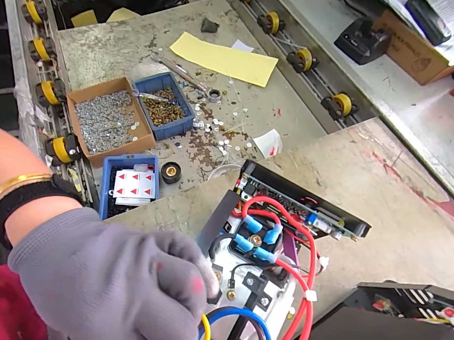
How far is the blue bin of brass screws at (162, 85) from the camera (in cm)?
50.5
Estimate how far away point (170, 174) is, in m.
0.437
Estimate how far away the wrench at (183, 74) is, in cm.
58.1
